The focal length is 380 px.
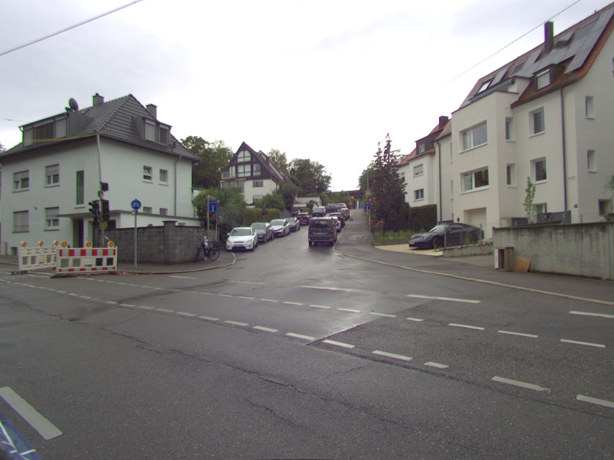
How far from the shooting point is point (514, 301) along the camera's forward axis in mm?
7526

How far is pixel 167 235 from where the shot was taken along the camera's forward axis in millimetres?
17177

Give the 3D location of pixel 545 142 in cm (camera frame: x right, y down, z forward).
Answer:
(1442, -515, 2347)

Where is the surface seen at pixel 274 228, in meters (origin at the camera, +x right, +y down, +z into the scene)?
(-2.99, -0.11, 35.31)

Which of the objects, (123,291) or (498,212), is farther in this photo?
(498,212)

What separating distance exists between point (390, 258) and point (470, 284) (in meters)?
8.68

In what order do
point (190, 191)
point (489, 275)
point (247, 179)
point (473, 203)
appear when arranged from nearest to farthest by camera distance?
1. point (489, 275)
2. point (473, 203)
3. point (190, 191)
4. point (247, 179)

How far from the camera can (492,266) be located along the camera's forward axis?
1454cm

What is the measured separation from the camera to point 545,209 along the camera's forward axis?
23909 millimetres

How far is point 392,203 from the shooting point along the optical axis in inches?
1228

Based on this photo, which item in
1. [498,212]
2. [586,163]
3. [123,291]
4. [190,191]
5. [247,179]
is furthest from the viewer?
[247,179]

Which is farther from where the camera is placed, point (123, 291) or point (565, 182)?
point (565, 182)

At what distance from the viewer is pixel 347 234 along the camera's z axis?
121 feet

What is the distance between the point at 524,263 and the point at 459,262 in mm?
3396

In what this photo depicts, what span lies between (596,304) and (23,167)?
113 feet

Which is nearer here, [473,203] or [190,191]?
[473,203]

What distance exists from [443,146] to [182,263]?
2443cm

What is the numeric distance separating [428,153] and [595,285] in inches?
1523

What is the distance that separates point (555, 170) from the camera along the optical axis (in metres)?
22.8

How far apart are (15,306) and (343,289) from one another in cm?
757

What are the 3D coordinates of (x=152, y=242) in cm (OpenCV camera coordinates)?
(-727, 57, 1781)

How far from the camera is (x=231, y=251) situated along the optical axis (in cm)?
2420

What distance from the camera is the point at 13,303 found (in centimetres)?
880
